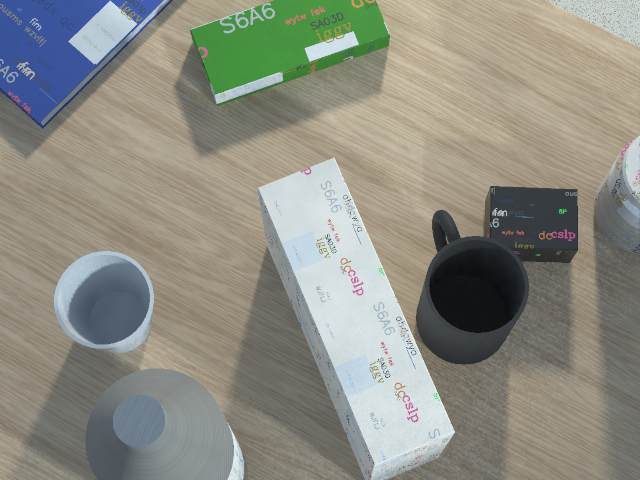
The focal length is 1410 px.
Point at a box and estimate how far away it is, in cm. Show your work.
Pixel: (534, 222)
Endpoints: (485, 222), (577, 226)
Size in pixels = sqrt((577 - 485)^2 + (226 - 222)^2) = 92 px
Actual size ≈ 7.2 cm
Distance = focal length * actual size / size in pixels = 1410 * 7.2 / 92 = 110.3 cm
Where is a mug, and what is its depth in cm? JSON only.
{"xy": [469, 295], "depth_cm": 113.7}
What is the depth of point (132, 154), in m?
1.175
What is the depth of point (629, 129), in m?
1.177
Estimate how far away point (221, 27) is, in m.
1.176
